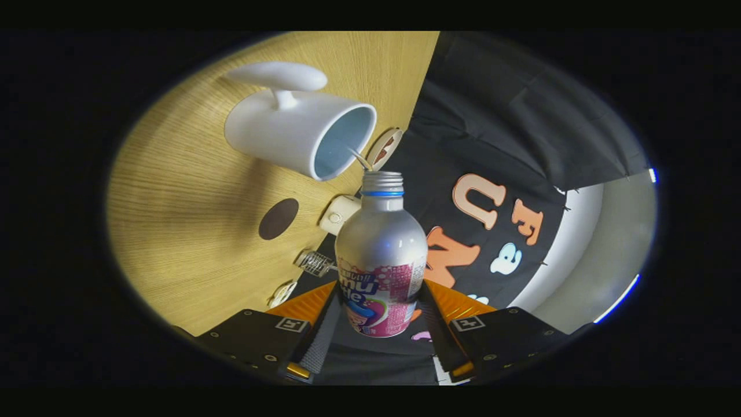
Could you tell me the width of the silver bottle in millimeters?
approximately 60 millimeters
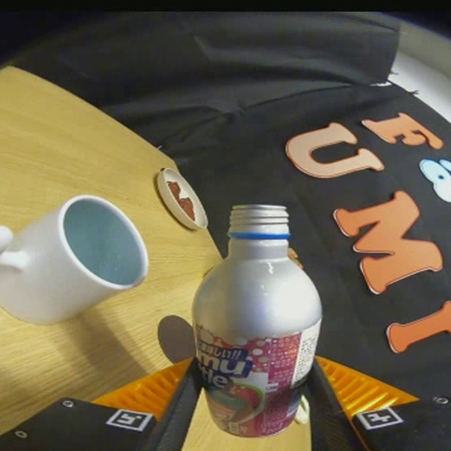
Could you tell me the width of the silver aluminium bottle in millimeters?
approximately 60 millimeters
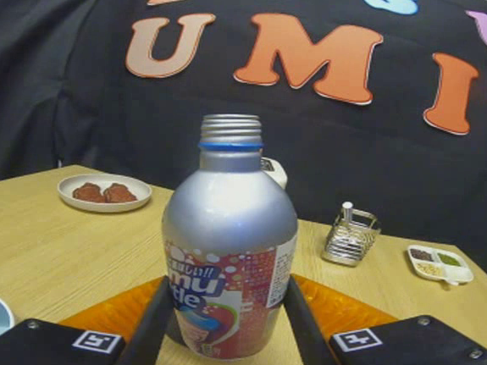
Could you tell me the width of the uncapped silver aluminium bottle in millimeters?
approximately 60 millimeters
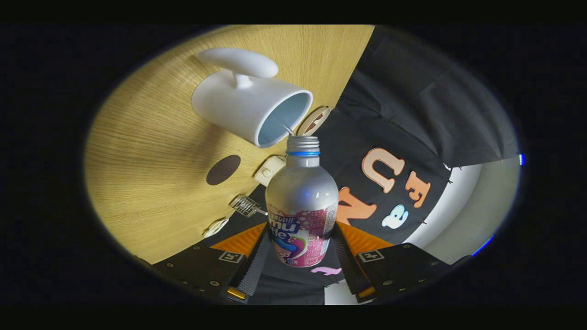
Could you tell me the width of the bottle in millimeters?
approximately 60 millimeters
